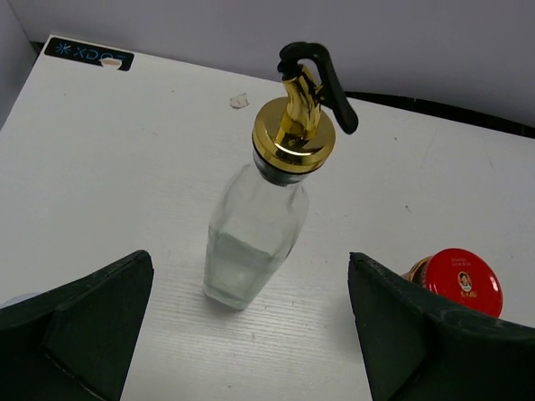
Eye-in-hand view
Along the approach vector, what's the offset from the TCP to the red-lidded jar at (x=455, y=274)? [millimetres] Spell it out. Sixty-two millimetres
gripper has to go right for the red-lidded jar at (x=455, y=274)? Yes
